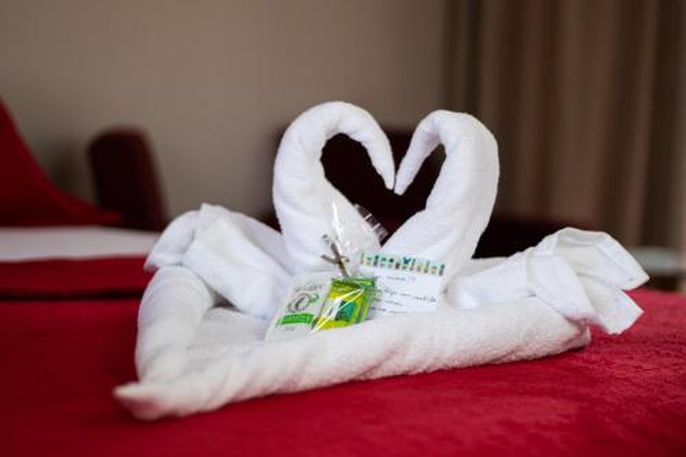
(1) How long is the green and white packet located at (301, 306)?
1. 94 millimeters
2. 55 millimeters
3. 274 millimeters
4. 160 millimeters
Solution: 1. 94 millimeters
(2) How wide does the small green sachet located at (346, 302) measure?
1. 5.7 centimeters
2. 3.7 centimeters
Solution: 1. 5.7 centimeters
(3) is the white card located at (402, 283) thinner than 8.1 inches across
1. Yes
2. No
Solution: 1. Yes
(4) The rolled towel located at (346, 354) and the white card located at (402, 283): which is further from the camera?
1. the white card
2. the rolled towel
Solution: 1. the white card
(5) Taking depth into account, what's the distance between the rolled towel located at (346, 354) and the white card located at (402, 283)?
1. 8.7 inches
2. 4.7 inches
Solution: 1. 8.7 inches
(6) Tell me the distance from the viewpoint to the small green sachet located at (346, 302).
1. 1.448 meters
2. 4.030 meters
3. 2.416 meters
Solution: 1. 1.448 meters
